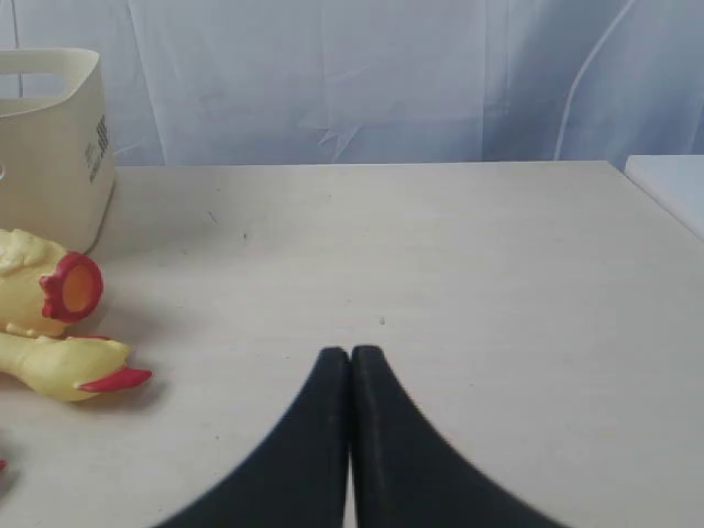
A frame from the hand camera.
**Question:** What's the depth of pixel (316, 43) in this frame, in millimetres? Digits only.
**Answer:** 722

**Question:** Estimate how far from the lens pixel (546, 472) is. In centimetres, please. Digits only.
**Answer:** 31.1

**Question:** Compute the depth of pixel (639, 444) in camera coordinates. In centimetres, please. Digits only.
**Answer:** 32.7

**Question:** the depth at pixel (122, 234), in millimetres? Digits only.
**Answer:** 533

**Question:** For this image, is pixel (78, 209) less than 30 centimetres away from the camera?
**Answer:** no

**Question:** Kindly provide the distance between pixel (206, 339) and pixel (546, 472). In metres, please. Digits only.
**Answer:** 0.244

